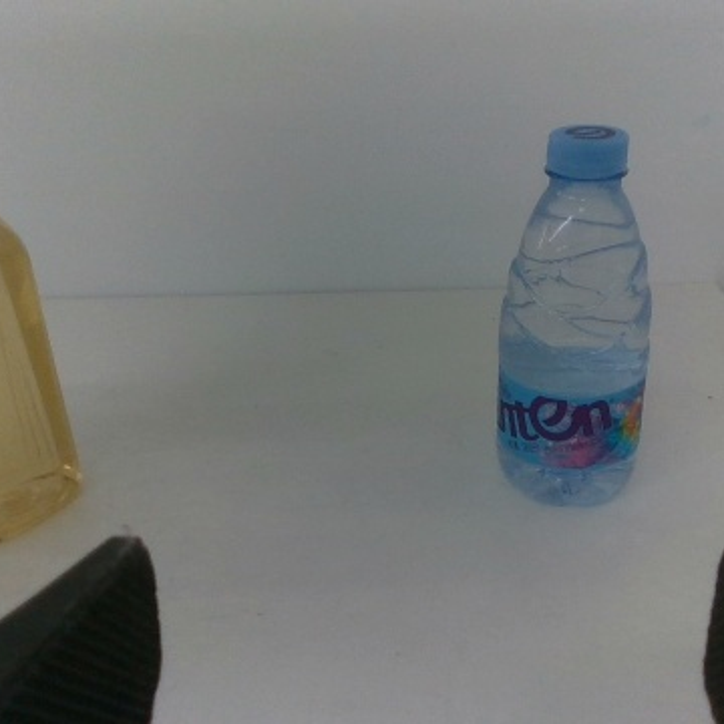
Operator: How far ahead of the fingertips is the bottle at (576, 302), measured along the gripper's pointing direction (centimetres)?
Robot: 25.1cm
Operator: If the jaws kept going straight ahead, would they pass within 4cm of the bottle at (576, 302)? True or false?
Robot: false
